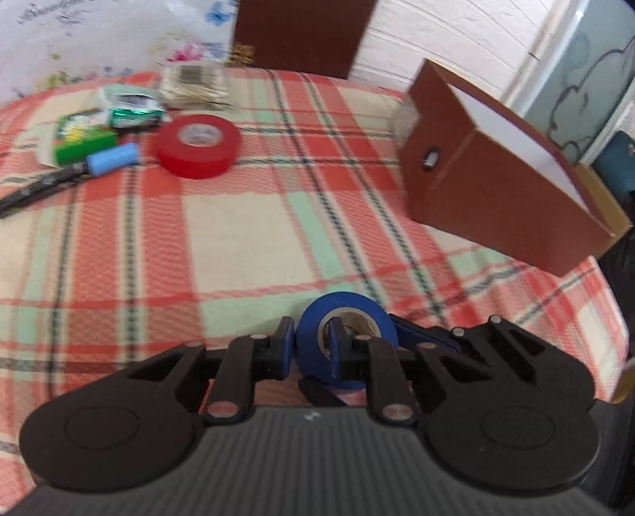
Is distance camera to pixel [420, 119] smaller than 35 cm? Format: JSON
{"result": true}

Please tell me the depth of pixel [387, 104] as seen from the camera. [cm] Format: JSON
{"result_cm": 37.7}

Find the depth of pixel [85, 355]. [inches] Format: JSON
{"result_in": 4.4}

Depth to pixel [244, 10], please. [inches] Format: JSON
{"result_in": 11.2}

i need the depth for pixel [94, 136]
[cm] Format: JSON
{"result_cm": 17.8}

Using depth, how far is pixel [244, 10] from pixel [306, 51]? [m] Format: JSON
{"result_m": 0.116}

